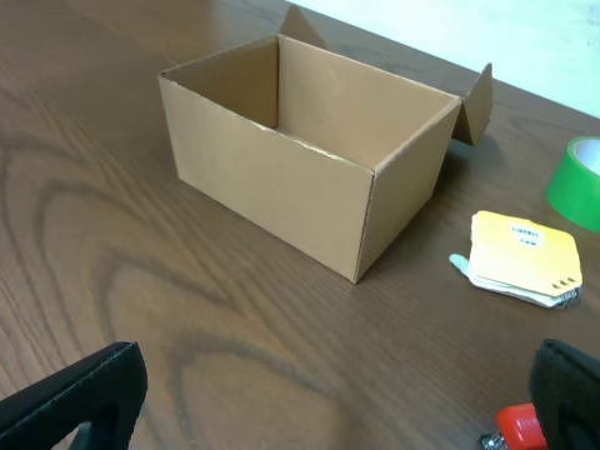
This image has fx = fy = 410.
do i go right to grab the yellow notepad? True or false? True
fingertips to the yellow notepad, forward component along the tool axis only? Measured along the approach axis, the fingertips are short of the yellow notepad by 19.0 centimetres.
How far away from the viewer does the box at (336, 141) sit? The depth of the box at (336, 141) is 41.3 centimetres.
